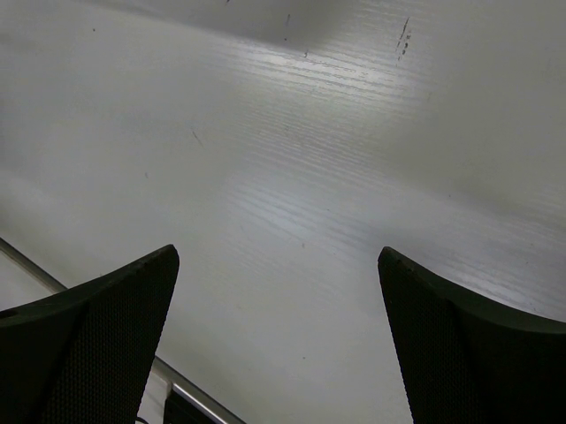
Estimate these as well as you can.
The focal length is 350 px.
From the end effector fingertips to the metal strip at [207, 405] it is 0.276 meters.
